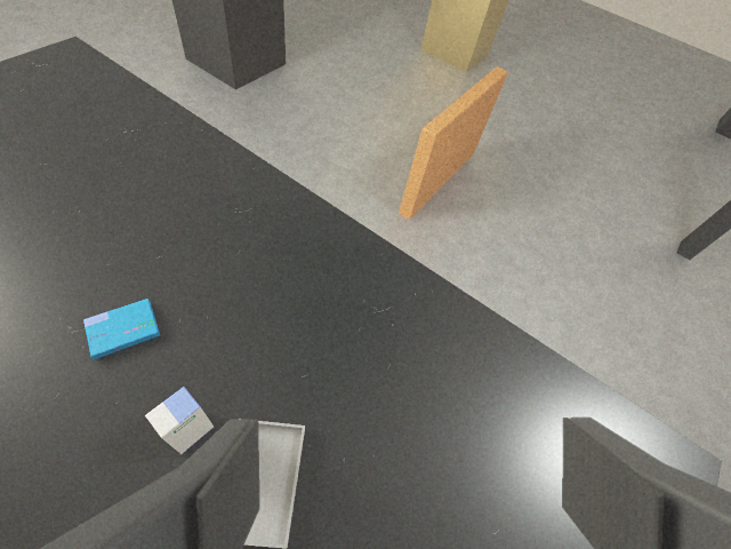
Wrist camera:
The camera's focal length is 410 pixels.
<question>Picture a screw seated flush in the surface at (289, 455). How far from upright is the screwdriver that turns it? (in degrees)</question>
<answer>0</answer>
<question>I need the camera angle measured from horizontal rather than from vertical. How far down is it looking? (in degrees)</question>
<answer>55</answer>
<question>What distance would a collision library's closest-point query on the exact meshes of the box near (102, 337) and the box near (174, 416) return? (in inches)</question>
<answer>3.7</answer>
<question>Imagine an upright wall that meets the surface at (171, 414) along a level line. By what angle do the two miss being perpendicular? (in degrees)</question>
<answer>0</answer>
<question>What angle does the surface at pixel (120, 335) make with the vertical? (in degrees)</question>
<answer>90</answer>
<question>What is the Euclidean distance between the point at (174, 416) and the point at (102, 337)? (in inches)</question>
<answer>6.0</answer>
